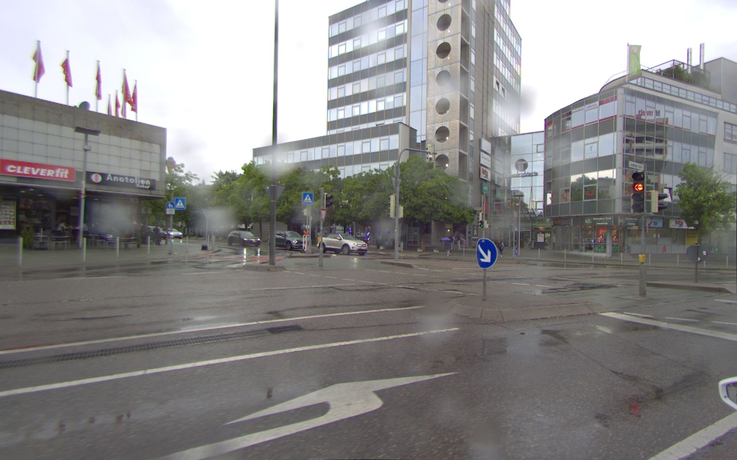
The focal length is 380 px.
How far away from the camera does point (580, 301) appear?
7890 millimetres

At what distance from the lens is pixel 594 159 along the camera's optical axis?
39416mm

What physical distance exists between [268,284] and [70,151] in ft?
65.3

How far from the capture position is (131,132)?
24.5m

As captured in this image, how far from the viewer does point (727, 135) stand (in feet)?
152

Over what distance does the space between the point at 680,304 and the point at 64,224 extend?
3007cm

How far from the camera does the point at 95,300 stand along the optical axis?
7209 millimetres

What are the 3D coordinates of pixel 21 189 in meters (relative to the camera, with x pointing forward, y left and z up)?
(23.24, 21.51, 2.59)

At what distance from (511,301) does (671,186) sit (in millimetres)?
41016

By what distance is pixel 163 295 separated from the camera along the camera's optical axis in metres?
7.88

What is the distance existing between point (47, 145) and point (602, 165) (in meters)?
45.2

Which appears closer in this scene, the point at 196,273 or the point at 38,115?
the point at 196,273

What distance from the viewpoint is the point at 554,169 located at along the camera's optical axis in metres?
44.1

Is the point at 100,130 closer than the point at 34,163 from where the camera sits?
No

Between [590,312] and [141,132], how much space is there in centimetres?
2739

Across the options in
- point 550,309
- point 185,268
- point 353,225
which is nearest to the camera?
point 550,309

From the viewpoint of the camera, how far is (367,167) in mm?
48922

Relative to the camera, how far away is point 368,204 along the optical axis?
42.6 m

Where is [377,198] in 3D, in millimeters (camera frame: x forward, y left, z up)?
(42342, -711, 3699)

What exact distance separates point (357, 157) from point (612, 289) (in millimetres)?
48357

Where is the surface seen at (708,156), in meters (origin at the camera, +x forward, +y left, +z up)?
(43.81, -39.03, 8.49)

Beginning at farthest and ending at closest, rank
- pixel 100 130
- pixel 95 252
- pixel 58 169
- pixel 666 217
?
pixel 666 217, pixel 100 130, pixel 58 169, pixel 95 252

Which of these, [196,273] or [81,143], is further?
[81,143]
